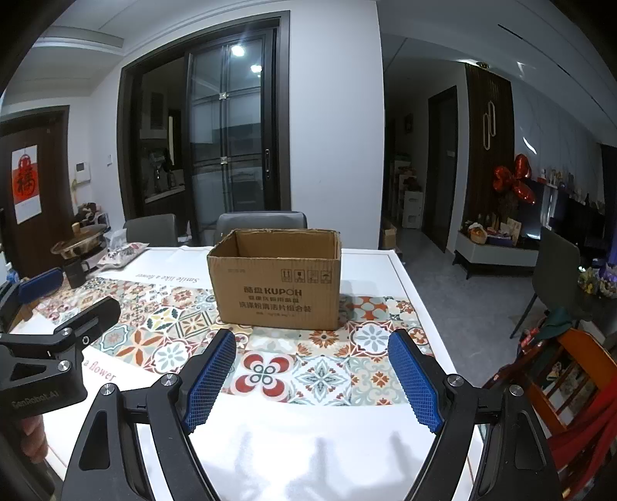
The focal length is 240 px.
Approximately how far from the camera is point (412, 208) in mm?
3375

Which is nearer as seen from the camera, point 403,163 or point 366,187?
point 366,187

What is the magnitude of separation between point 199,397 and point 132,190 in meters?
2.34

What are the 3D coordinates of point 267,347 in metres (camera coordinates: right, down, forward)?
(-0.078, 0.144, 0.398)

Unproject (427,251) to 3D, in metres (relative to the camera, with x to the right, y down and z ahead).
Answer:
(1.421, -0.178, 2.678)

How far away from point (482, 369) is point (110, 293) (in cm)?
181.1

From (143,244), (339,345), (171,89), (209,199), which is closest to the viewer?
(339,345)

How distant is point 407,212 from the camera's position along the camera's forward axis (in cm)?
341.9

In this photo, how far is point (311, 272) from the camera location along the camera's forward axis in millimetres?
378

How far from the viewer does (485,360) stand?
3.643 ft

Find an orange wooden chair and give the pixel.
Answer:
(570, 374)

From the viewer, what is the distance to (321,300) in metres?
0.40

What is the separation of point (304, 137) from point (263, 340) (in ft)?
4.27

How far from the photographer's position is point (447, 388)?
0.07m

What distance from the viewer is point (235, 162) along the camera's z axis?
5.008 feet

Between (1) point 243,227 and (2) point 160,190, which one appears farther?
(2) point 160,190

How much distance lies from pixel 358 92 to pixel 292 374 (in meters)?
1.52

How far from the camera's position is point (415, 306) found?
1.623 feet
